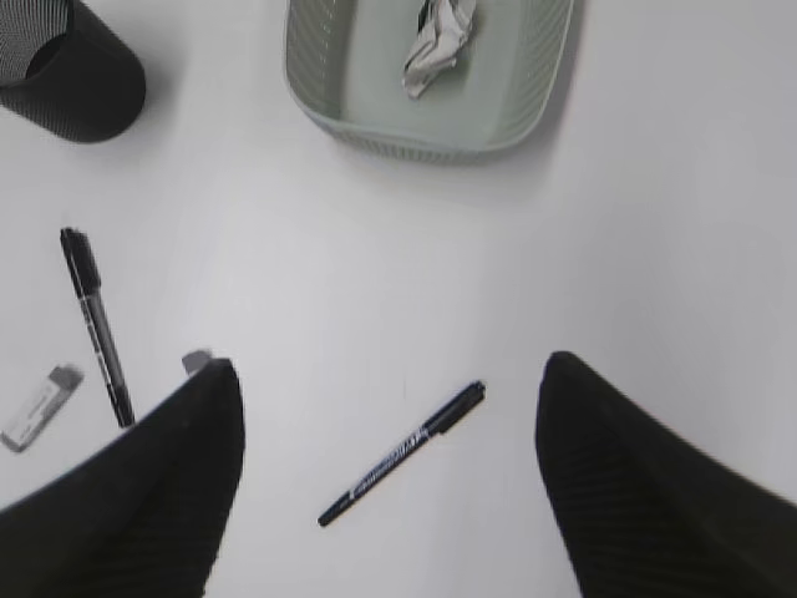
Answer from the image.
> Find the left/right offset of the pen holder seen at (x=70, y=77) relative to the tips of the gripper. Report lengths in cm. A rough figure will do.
left by 17
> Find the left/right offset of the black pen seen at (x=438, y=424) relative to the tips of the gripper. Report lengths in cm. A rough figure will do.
right by 3
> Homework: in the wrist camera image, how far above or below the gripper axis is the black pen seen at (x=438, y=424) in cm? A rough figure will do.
down by 18
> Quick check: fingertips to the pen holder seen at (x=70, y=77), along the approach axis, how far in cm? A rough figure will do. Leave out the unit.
26
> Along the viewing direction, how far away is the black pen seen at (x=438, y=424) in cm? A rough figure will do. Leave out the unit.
40
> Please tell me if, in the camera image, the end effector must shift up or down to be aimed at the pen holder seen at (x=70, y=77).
up
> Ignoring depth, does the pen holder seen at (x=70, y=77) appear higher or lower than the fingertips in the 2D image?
higher
